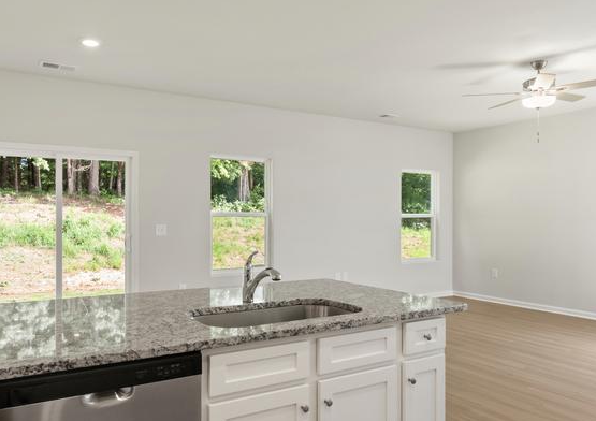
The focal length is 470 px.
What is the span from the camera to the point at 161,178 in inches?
197

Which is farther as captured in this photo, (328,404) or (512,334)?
(512,334)

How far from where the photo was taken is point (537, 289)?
6.85m

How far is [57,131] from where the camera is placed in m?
4.41

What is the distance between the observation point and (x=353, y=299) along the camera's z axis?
7.36ft

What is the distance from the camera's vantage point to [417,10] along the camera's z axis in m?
3.22

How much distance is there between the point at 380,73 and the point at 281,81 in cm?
95

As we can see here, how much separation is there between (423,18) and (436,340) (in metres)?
2.25

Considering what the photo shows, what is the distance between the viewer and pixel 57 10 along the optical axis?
2997mm

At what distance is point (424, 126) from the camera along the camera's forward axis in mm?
7377

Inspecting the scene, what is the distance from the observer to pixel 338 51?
3976 mm

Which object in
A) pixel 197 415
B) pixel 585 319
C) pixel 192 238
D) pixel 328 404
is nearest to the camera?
pixel 197 415

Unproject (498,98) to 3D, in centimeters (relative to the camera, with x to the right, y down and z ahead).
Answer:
(225, -127, 569)

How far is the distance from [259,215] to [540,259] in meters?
3.93

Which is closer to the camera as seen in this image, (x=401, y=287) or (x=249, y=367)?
(x=249, y=367)

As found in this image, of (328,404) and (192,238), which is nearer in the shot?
(328,404)

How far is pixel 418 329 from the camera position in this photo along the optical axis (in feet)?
6.81

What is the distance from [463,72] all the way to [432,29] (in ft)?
3.98

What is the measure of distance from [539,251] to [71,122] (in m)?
6.14

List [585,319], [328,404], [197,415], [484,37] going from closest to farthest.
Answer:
[197,415] → [328,404] → [484,37] → [585,319]

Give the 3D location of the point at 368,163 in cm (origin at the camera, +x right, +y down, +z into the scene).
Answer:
(98, -66, 691)

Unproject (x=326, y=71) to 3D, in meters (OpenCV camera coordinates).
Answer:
(0.25, -1.29, 4.51)

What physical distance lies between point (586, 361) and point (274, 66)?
12.5 feet
